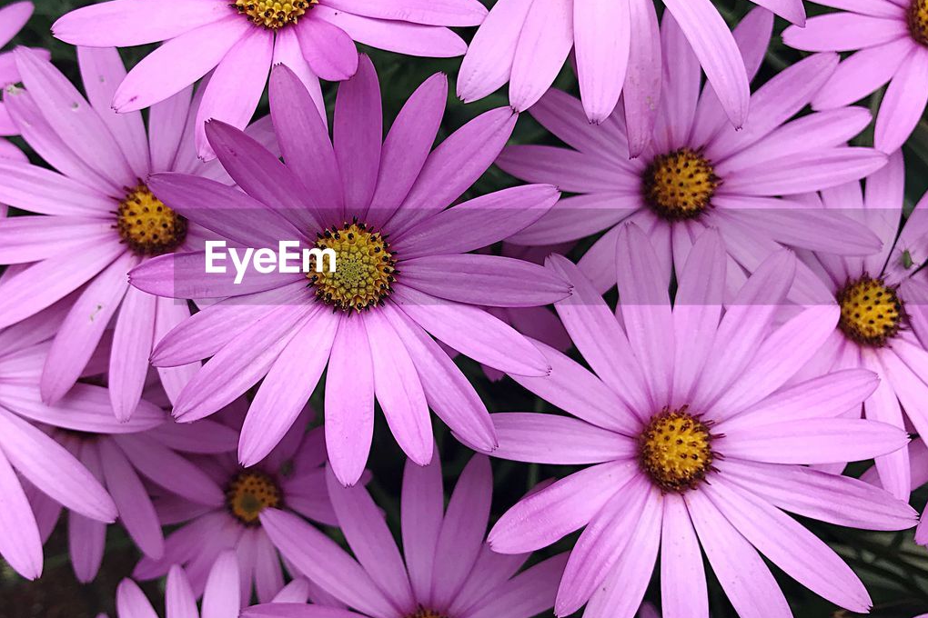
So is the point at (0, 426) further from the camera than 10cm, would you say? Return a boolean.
True
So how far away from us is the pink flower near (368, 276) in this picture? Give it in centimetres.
20.5cm
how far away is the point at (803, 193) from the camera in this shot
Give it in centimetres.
22.9cm
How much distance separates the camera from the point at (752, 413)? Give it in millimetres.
213mm
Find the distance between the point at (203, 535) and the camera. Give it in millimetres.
258mm
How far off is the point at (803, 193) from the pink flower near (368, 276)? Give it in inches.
3.1in
